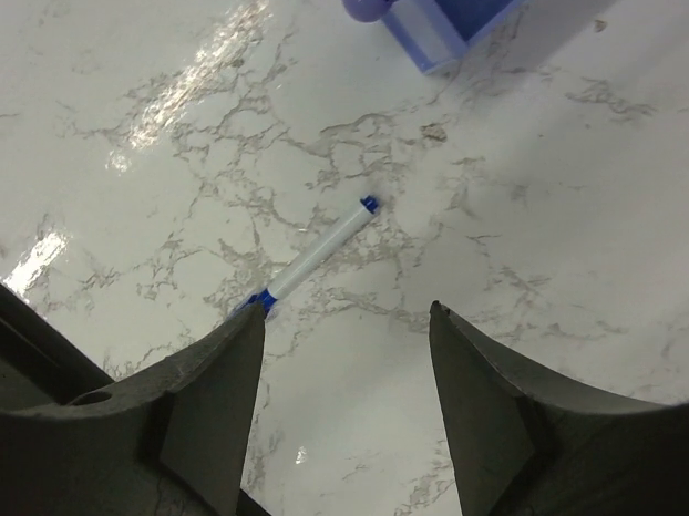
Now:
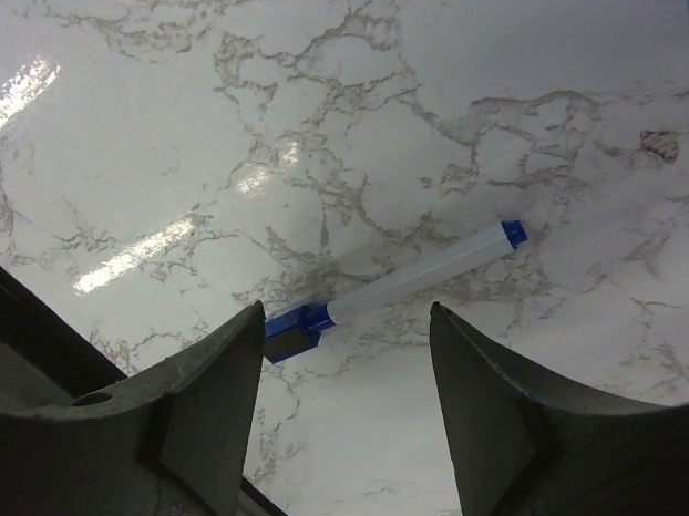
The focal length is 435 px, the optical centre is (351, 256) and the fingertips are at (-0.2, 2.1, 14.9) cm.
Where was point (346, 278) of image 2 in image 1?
[278, 265]
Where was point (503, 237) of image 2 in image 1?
[363, 208]
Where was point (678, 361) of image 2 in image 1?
[520, 279]
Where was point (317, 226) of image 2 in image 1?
[250, 231]
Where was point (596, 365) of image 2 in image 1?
[468, 296]
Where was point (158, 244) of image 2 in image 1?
[149, 269]
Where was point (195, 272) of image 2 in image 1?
[176, 287]
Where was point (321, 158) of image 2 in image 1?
[243, 184]
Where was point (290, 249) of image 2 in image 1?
[237, 252]
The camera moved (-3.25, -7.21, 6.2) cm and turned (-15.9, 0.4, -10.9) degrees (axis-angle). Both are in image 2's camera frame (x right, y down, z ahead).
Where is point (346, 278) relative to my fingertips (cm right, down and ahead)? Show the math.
In image 1: (278, 265)
Lens distortion: small
Corrected for the turn = (278, 265) rotated by (15.9, -0.4, 10.9) degrees = (283, 127)
Parallax in y = 127 − 278 = -151 px
Pixels from centre = 127 − 256 = -129 px
Depth = (focal length × move down − pixels from centre × move ahead) ÷ parallax = (435 × (-7.21) − (-129) × 6.2) ÷ (-151) = (-3136.35 − (-799.8)) ÷ (-151) = -2336.55 ÷ (-151) = 15.5 cm
Right of the camera = (x − centre x) × depth ÷ focal length = (346 − 351) × 15.5 ÷ 435 = -0.2 cm
Down from the camera = (y − centre y) × depth ÷ focal length = (278 − 256) × 15.5 ÷ 435 = 0.8 cm
Offset = (right, down, depth) − fingertips = (-0.2, 0.8, 15.5) − (-0.2, 2.1, 14.9) = (0.0, -1.3, 0.6) cm
Would closing now pinch that exact spot? maybe
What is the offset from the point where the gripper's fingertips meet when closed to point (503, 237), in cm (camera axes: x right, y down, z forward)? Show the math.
In image 1: (363, 208)
Lens distortion: small
Corrected for the turn = (363, 208) rotated by (15.9, -0.4, 10.9) degrees = (382, 83)
Parallax in y = 83 − 237 = -154 px
Pixels from centre = 83 − 256 = -173 px
Depth = (focal length × move down − pixels from centre × move ahead) ÷ parallax = (435 × (-7.21) − (-173) × 6.2) ÷ (-154) = (-3136.35 − (-1072.6)) ÷ (-154) = -2063.75 ÷ (-154) = 13.4 cm
Right of the camera = (x − centre x) × depth ÷ focal length = (503 − 351) × 13.4 ÷ 435 = 4.7 cm
Down from the camera = (y − centre y) × depth ÷ focal length = (237 − 256) × 13.4 ÷ 435 = -0.6 cm
Offset = (right, down, depth) − fingertips = (4.7, -0.6, 13.4) − (-0.2, 2.1, 14.9) = (4.9, -2.7, -1.5) cm
Would closing now pinch that exact spot? no
